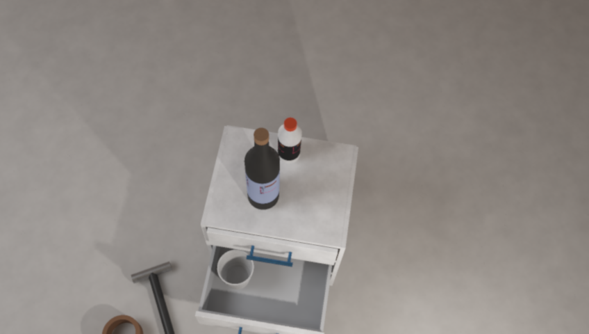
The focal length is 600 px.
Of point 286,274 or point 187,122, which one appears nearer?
point 286,274

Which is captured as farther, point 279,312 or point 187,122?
point 187,122

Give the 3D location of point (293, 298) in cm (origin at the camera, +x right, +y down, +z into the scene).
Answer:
(-0.3, 33.8, 155.3)

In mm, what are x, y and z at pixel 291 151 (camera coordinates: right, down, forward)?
(-7, -37, 1423)

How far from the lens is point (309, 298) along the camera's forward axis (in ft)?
5.096

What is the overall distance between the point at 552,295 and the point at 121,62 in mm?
1517

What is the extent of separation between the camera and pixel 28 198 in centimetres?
177.8

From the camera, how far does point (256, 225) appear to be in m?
1.407

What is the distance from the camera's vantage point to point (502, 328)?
165.9cm

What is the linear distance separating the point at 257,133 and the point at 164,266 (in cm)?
67.5

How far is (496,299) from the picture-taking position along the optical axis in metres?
1.694

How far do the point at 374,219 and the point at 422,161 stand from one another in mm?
256

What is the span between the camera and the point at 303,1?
84.14 inches

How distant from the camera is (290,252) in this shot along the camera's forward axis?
1440 mm

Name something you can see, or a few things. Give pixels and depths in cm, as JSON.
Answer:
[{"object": "cup", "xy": [235, 268], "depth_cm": 157.7}, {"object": "bottle", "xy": [262, 172], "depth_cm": 124.9}, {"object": "hammer", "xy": [157, 291], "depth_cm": 164.5}]

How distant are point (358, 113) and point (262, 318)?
2.471 feet

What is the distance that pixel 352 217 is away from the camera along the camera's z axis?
1787 millimetres

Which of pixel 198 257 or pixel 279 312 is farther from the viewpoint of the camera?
pixel 198 257
